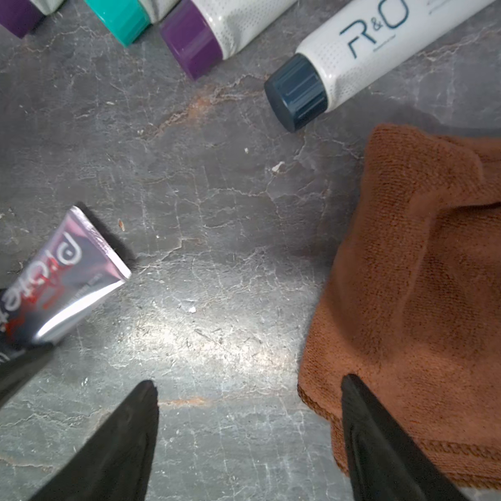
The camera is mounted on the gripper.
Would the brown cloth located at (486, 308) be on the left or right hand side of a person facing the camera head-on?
left
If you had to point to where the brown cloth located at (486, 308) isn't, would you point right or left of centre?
left
